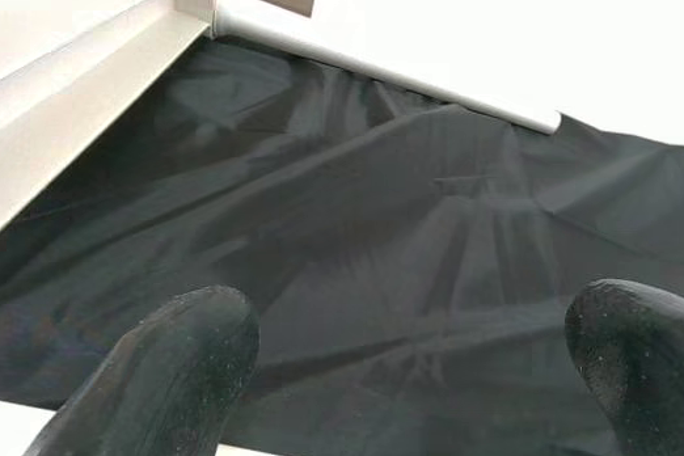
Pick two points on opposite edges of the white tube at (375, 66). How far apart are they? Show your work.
True size ≈ 37.9 cm
Opposite edges: (215, 6), (551, 133)
Apparent size = √((551 - 215)² + (133 - 6)²) = 359 px
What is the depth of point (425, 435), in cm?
21.3
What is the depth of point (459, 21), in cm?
60.7
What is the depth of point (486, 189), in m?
0.427
